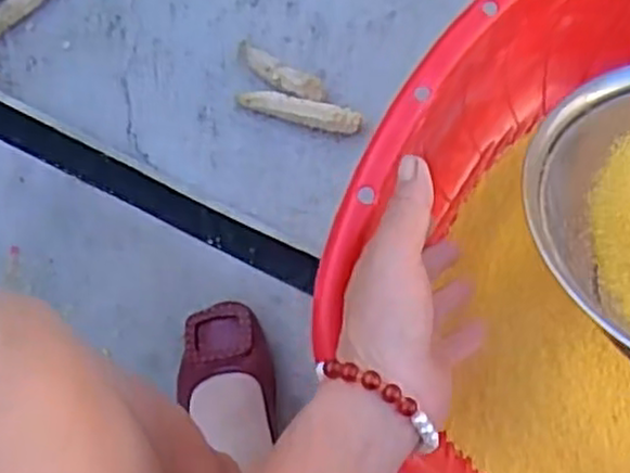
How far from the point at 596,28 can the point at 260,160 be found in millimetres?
353

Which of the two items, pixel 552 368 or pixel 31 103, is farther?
pixel 31 103

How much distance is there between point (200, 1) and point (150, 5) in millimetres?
54

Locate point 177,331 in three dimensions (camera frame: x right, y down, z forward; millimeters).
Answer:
(-127, 89, 721)

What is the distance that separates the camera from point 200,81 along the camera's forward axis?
0.818m

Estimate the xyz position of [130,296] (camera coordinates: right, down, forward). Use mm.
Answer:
(-174, 58, 738)

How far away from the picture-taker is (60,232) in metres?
0.770

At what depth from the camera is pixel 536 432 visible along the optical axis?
514 mm

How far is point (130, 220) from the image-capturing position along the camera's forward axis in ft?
2.504

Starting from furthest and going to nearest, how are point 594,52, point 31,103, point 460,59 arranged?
point 31,103
point 594,52
point 460,59

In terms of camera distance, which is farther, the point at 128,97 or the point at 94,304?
the point at 128,97

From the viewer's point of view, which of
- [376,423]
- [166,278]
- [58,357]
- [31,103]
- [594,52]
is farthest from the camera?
[31,103]

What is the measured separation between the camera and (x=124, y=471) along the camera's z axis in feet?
0.941

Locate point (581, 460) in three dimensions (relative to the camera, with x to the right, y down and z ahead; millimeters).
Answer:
(182, 153, 511)

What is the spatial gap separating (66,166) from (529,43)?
0.472 m

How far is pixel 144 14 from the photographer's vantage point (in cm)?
85.4

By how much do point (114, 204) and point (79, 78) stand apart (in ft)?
0.506

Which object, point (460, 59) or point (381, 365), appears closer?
point (381, 365)

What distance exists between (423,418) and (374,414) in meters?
0.022

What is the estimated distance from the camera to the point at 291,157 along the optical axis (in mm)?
781

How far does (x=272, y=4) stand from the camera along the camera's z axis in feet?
2.764

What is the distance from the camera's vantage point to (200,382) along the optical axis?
2.219 feet

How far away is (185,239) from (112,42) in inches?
9.69
